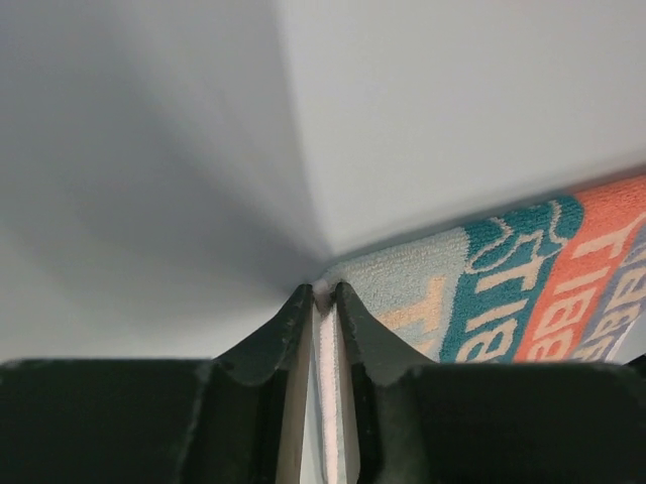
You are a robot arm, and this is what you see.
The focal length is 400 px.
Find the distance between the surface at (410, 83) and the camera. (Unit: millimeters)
116 millimeters.
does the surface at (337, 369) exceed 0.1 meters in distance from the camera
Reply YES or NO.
YES
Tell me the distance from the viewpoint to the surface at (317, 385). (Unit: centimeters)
Roughly 18.8 centimeters.
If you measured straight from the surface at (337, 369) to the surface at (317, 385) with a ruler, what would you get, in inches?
Approximately 0.6 inches.
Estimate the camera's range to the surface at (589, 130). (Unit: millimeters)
Roughly 161 millimeters.
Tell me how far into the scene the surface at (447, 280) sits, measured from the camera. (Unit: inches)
That's 6.8 inches.
